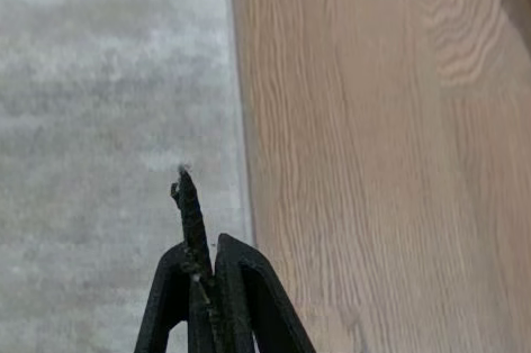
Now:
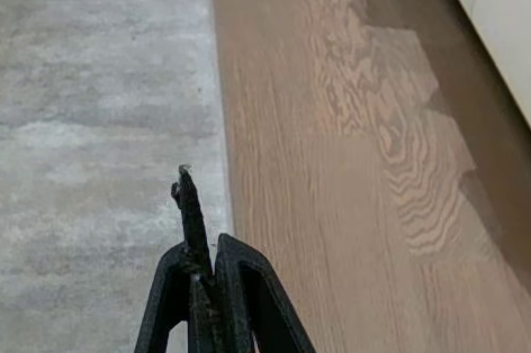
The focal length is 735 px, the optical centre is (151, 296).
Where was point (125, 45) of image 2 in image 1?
out of view
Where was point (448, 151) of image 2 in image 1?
out of view
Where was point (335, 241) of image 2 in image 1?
[355, 71]
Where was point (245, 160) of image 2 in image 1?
out of view
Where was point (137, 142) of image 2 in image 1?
out of view
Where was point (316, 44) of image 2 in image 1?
out of view
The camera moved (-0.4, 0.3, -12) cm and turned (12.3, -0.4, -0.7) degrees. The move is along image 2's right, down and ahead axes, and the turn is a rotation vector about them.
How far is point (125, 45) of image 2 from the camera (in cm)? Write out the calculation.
Same point in image 1: out of view, so can't triangulate
Estimated depth ≈ 152.2 cm
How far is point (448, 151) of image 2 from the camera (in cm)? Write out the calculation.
Same point in image 1: out of view, so can't triangulate
Estimated depth ≈ 127.2 cm
